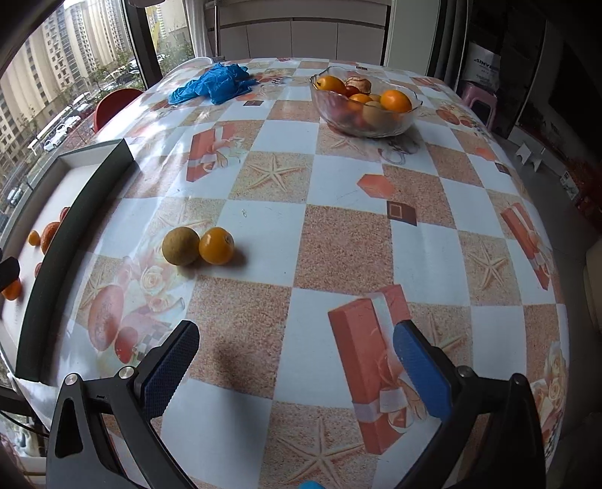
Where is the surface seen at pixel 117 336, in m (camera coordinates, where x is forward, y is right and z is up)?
(0.120, -0.125, -0.056)

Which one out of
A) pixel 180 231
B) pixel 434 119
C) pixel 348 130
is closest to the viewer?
pixel 180 231

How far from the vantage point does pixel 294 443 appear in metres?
0.09

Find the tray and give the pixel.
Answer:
(68, 226)

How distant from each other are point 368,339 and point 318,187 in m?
0.12

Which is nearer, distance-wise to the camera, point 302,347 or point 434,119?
point 302,347

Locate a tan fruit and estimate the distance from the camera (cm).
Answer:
(181,245), 13.0 cm

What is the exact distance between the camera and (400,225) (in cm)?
15.8

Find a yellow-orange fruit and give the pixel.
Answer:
(216, 245)

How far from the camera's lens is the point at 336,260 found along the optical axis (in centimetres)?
14.5

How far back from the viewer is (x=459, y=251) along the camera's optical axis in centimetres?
14.6

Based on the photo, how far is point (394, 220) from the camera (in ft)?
0.53

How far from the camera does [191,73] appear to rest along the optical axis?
15.62 inches

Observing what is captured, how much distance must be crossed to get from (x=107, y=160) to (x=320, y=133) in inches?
9.33

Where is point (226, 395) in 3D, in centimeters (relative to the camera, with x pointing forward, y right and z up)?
(10.6, -3.8, -7.5)

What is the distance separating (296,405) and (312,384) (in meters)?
0.01

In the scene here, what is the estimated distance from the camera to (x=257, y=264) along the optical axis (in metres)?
0.14

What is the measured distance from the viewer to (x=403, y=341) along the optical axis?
9.7cm

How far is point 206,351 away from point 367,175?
18.1 cm

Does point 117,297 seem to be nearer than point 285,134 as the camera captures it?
Yes
